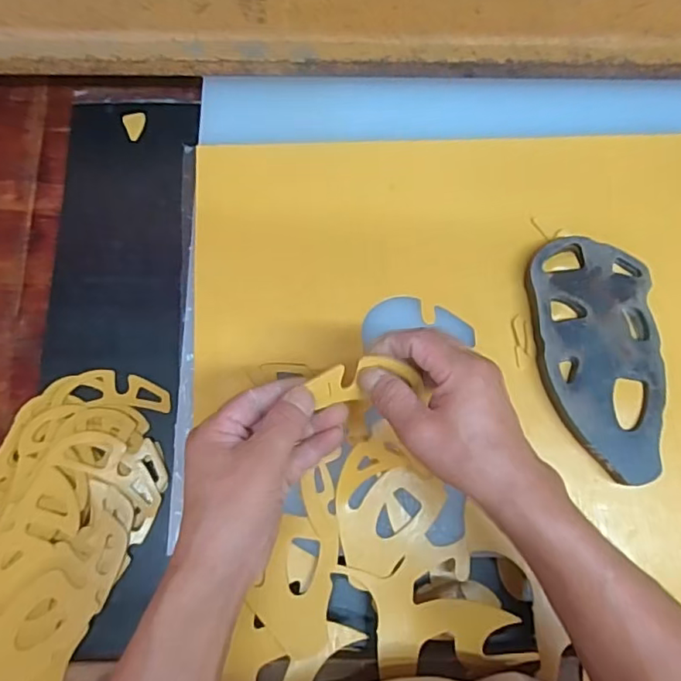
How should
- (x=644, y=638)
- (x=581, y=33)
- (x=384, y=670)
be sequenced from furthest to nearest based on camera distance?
1. (x=581, y=33)
2. (x=384, y=670)
3. (x=644, y=638)

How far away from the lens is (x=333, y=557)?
19.16 inches

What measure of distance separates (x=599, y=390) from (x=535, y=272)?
0.12 meters

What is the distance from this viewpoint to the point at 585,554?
0.34 meters

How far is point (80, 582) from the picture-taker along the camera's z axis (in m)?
0.50

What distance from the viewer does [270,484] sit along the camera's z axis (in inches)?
14.05

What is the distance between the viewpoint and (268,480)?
0.36 m

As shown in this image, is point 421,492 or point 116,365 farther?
point 116,365

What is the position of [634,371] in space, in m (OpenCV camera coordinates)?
(0.270, 0.029, 0.516)

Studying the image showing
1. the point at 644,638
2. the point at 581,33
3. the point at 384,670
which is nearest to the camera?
the point at 644,638

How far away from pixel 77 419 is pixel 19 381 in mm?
81

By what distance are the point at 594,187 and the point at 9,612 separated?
2.214 feet

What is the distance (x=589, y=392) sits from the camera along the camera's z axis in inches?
20.03

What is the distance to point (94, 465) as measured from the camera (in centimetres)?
51.8

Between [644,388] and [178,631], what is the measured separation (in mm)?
433

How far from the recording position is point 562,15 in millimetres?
526

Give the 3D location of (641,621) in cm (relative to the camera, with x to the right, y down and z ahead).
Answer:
(17.4, 16.2, 32.6)

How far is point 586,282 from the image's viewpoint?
53.1cm

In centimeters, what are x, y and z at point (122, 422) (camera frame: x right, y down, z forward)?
(-20.7, 7.8, 53.6)

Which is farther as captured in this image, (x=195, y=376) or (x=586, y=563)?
(x=195, y=376)

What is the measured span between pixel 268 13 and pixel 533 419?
0.45 meters

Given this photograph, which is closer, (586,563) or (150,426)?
(586,563)

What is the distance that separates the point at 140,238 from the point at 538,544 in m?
0.47
